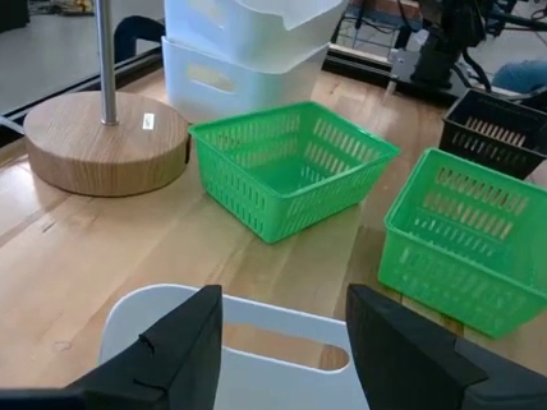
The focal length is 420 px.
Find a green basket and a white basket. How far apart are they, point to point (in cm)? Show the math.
Green basket: at (472, 215), depth ~ 37.7 cm
White basket: at (216, 88), depth ~ 41.3 cm
Offset across the image ~ 27.0 cm
Depth offset = 41.3 - 37.7 = 3.6 cm
Distance = sqrt(offset across the image**2 + depth offset**2) = sqrt(27.0**2 + 3.6**2) = 27.2 cm
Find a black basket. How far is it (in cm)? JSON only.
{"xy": [486, 116], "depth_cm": 54.3}
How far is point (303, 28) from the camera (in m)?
0.394
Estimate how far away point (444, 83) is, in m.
0.651
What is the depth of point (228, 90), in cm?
40.9
